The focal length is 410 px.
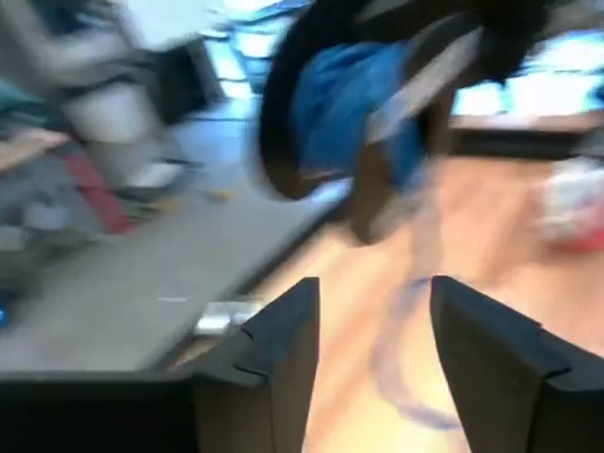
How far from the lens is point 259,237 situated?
2.403 meters

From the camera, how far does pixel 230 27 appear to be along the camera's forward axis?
3.788 metres

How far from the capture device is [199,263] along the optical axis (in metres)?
2.366

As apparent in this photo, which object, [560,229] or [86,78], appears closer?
[560,229]

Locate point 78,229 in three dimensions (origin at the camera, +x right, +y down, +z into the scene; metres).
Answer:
(-1.702, 0.025, 3.223)

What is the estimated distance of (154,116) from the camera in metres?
3.699

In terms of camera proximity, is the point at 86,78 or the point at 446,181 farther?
the point at 86,78

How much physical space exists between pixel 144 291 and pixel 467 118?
6.637 ft

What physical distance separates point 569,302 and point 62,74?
342.5cm

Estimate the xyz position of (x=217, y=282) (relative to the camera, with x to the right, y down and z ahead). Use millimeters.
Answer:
(-435, 290, 2142)

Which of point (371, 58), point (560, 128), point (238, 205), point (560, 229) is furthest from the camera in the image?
point (238, 205)

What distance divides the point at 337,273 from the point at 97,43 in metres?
3.266

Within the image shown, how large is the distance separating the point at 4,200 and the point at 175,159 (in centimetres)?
133.2

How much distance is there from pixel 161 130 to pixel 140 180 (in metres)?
0.526

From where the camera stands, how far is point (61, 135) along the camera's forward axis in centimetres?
277.5

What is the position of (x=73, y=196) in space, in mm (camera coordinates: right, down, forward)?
(-1705, -221, 3161)

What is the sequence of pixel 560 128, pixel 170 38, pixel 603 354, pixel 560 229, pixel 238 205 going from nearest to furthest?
1. pixel 603 354
2. pixel 560 229
3. pixel 560 128
4. pixel 238 205
5. pixel 170 38

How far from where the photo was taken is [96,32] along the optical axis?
3029 millimetres

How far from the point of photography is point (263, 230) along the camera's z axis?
2.447 metres

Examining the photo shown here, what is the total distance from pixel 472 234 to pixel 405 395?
0.236 metres

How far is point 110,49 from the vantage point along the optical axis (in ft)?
10.203

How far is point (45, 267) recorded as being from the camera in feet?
9.823

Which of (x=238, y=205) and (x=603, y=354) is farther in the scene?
(x=238, y=205)
